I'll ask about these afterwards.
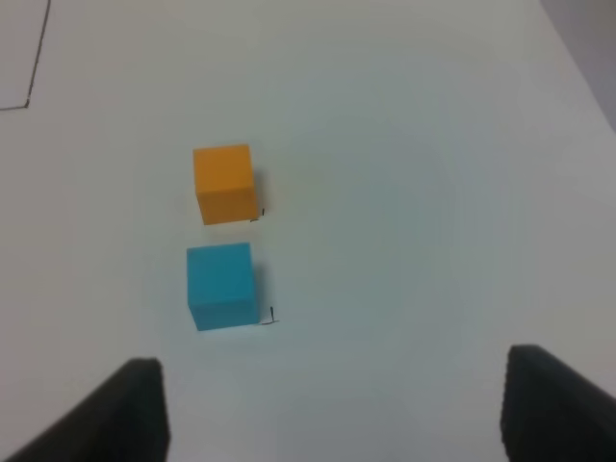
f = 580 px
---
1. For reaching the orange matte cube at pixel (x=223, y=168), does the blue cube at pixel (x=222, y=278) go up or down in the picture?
Up
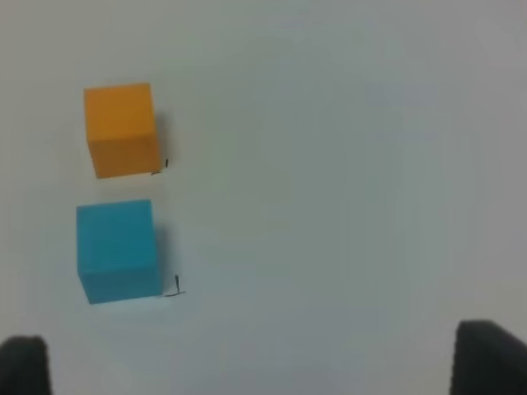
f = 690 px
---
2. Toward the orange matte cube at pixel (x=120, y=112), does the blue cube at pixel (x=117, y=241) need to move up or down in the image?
Up
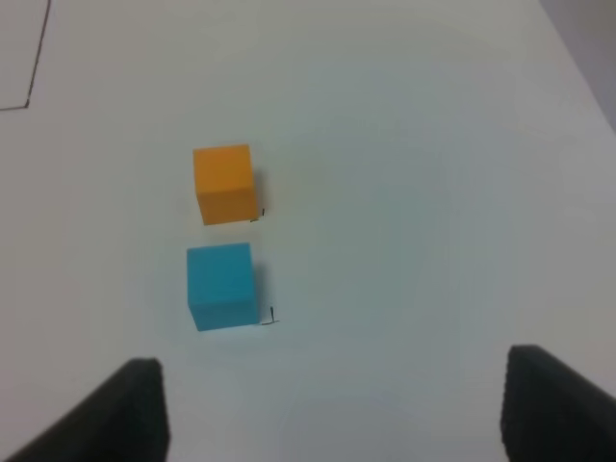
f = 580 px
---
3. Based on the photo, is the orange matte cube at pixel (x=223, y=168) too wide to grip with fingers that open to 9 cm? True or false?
False
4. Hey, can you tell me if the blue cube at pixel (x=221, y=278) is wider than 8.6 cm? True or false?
False
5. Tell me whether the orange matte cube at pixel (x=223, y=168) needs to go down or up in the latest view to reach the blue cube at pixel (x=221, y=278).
Down
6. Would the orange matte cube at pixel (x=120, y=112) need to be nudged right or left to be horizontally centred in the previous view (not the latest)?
Right
